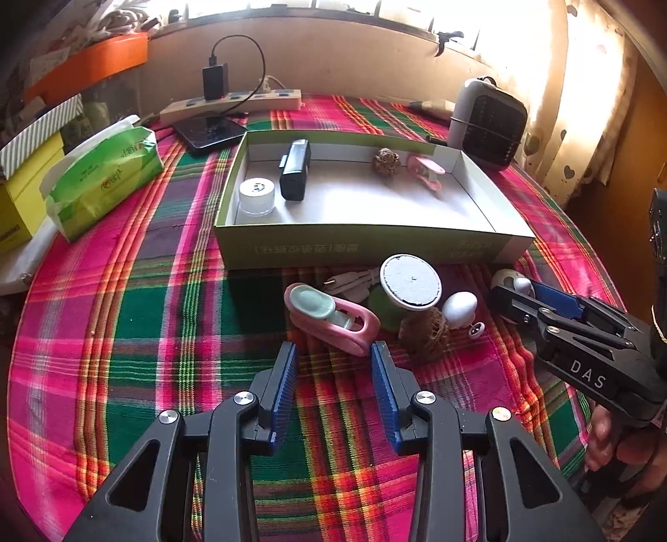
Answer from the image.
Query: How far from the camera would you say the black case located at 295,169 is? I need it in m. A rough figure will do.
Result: about 0.18 metres
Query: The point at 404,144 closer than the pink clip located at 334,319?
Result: no
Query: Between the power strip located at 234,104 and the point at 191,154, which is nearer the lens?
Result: the point at 191,154
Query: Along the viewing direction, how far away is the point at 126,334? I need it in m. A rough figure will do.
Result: about 0.12 metres
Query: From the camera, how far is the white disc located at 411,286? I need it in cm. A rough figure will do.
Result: about 12 centimetres
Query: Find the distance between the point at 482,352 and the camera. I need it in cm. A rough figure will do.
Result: about 14 centimetres
